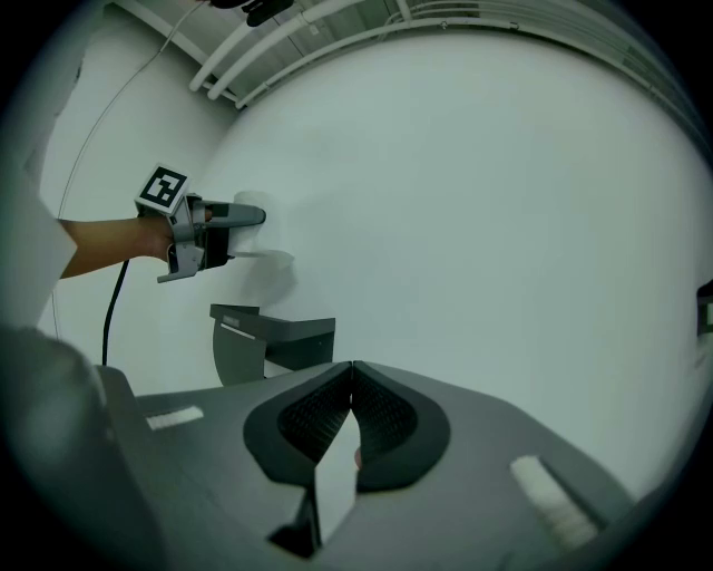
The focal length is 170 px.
Need the farther of the spot at column 298, row 218 and the spot at column 467, row 230 from the camera.

The spot at column 298, row 218

Using depth, how far is the spot at column 396, row 259 from the spot at column 298, row 218? Roughly is fine.

218 mm

how far away is the spot at column 478, row 192 from the camera in this shot
Roughly is fine.

214 mm

